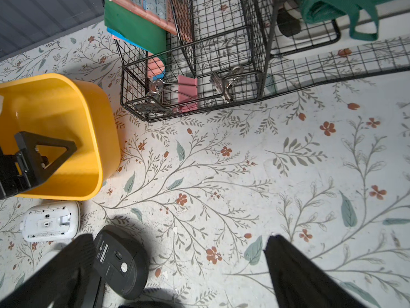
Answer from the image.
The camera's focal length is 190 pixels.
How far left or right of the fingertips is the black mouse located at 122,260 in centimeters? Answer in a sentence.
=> My estimate is 7.8 centimeters left.
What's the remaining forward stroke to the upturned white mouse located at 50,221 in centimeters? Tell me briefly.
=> Close to 14.9 centimeters.
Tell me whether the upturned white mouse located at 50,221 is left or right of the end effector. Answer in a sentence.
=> The answer is left.
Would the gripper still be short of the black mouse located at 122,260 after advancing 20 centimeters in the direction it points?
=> nope
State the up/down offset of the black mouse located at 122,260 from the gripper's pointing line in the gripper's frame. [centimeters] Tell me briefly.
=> About 15.3 centimeters down.
